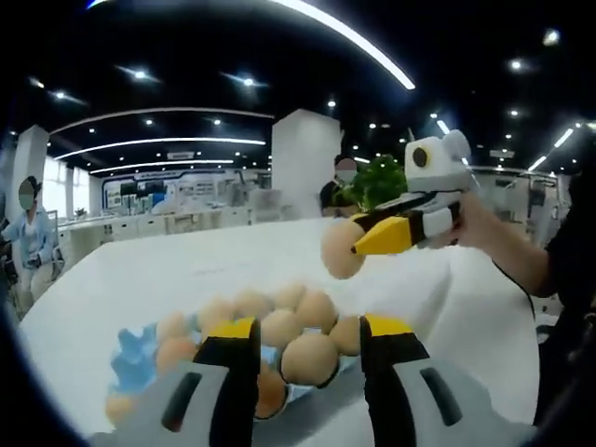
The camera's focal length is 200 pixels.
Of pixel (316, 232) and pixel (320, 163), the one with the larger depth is pixel (320, 163).
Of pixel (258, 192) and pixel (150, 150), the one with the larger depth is pixel (150, 150).
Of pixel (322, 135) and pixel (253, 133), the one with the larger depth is pixel (253, 133).
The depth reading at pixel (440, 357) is 0.14 m.
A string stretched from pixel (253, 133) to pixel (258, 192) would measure 2.40 m.
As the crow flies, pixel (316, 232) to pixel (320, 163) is 3.01 m.
